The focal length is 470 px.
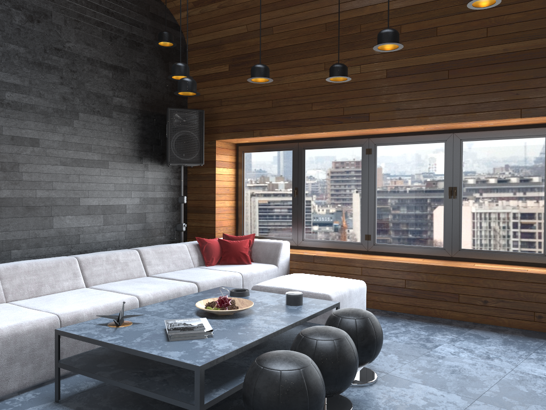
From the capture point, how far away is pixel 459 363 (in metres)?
3.48

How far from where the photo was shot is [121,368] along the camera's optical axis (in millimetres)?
2692

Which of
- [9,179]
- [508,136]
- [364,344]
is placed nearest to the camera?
[364,344]

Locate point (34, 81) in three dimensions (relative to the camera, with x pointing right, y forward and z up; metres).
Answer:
(-2.35, 4.67, 1.21)

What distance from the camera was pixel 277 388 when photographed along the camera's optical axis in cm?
211

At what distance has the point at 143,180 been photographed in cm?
589

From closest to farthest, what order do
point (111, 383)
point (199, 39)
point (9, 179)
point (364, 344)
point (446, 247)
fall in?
1. point (111, 383)
2. point (364, 344)
3. point (9, 179)
4. point (446, 247)
5. point (199, 39)

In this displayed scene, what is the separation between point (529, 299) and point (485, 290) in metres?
0.38

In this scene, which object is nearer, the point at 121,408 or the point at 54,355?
the point at 121,408

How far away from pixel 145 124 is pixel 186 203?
125cm

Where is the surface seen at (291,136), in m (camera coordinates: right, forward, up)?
(0.23, 5.86, 0.83)

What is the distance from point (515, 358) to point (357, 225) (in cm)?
247

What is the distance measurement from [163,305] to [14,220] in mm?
2079

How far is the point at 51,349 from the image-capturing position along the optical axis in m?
3.05

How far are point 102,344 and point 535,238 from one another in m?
4.19

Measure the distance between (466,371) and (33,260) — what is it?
3.42 m

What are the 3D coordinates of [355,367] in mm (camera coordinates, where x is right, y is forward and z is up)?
(462, 2637, -911)

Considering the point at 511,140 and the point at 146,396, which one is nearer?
the point at 146,396

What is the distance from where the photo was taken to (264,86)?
231 inches

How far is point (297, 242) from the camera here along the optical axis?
6.17m

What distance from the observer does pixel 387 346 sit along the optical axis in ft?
12.7

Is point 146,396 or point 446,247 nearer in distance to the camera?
point 146,396

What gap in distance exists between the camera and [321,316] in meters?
3.82
